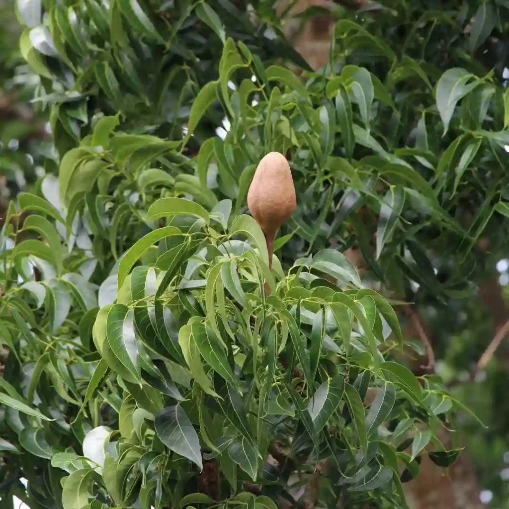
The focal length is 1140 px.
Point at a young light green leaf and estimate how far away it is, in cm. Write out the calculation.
Location: (357, 414)
Edges: (348, 383), (366, 450)
Span in the image = √((366 - 348)² + (450 - 383)²) = 69 px
Actual span ≈ 10.8 cm
Depth = focal length · actual span / span in the image = 1140 · 10.8 / 69 = 178.4 cm
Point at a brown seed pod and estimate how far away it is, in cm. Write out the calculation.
Location: (272, 195)
Edges: (270, 261), (274, 152)
Span in the image = √((274 - 270)² + (261 - 152)²) = 109 px
Actual span ≈ 16.4 cm
Depth = focal length · actual span / span in the image = 1140 · 16.4 / 109 = 171.5 cm
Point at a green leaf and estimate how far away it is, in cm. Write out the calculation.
Location: (123, 338)
Edges: (115, 304), (137, 380)
Span in the image = √((137 - 115)² + (380 - 304)²) = 79 px
Actual span ≈ 11.7 cm
Depth = focal length · actual span / span in the image = 1140 · 11.7 / 79 = 168.8 cm
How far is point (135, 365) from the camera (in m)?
1.69
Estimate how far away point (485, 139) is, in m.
2.49
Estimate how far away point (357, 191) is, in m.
2.45
